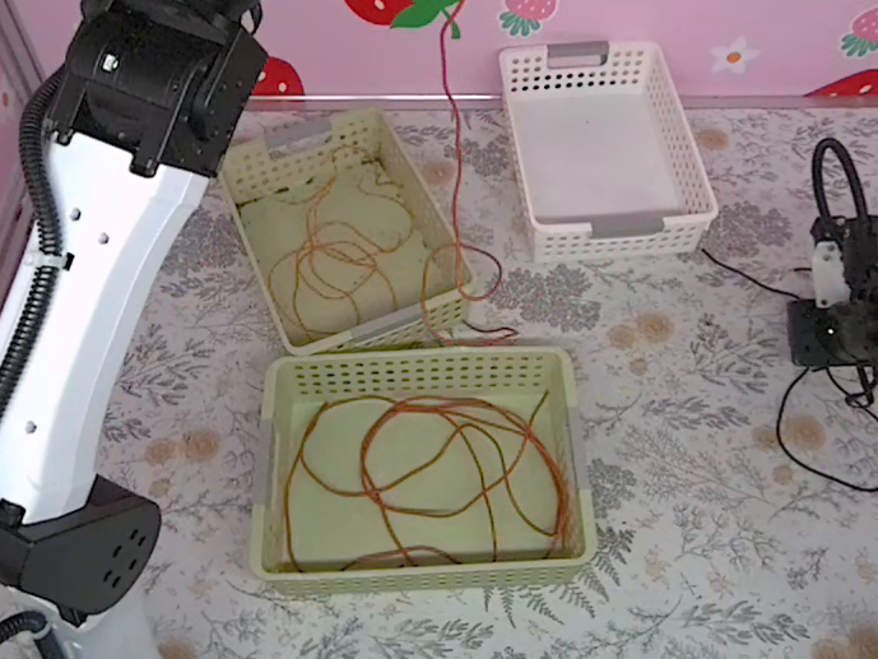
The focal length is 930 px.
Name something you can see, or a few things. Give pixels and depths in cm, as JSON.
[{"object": "small green basket", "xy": [347, 240], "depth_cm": 109.4}]
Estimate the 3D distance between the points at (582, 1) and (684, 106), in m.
0.180
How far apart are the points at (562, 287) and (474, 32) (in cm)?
35.4
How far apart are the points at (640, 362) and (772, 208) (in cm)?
28.3
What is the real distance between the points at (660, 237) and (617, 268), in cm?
6.3
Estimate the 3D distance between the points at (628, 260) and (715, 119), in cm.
27.4
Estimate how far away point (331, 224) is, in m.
1.116
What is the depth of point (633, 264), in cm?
107.1
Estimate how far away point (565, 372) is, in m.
0.898
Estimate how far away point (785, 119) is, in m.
1.226
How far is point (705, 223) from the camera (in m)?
1.036
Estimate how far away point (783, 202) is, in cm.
114.3
